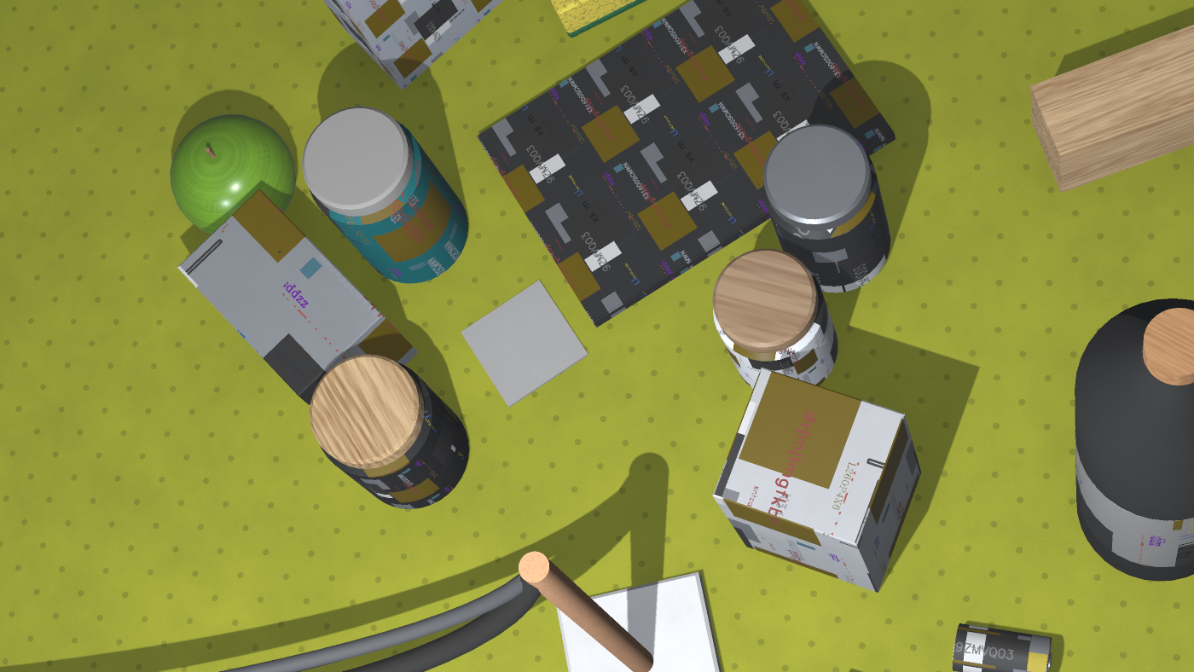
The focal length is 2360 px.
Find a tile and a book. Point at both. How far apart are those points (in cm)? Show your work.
Tile: at (524, 344), depth ≈ 139.0 cm
Book: at (672, 142), depth ≈ 140.0 cm
Gap across the image ≈ 14.8 cm
Depth gap = 140.0 - 139.0 = 1.0 cm
Total distance = √(gap across the image² + depth gap²) = √(14.8² + 1.0²) = 14.8 cm
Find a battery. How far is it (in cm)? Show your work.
Position in the image: (999, 651)
Edge pixels: (954, 647), (1050, 647)
Size in the image = 1050 - 954 = 96 px
Real size ≈ 5.0 cm
Distance from the camera = focal length × real size / size in the image = 2360 × 5.0 / 96 = 122.9 cm
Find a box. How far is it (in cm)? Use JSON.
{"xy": [820, 478], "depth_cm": 120.0}
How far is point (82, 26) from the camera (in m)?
1.514
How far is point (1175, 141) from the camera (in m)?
1.335
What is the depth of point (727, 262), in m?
1.382
